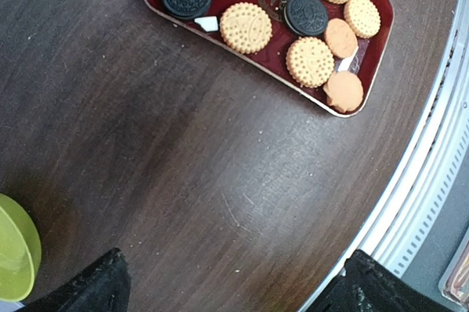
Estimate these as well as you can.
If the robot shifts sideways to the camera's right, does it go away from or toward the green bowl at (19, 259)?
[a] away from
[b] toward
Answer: [a] away from
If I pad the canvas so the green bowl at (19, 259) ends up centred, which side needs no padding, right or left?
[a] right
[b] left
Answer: [a] right
